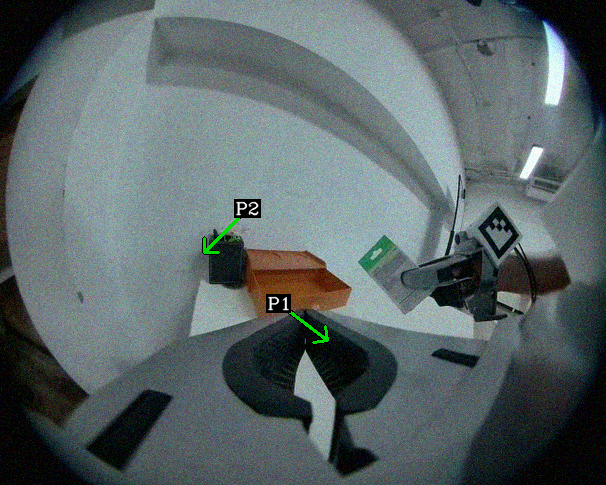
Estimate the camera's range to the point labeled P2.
42.2 centimetres
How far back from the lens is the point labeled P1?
8.0 centimetres
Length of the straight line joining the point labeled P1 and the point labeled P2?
48.7 centimetres
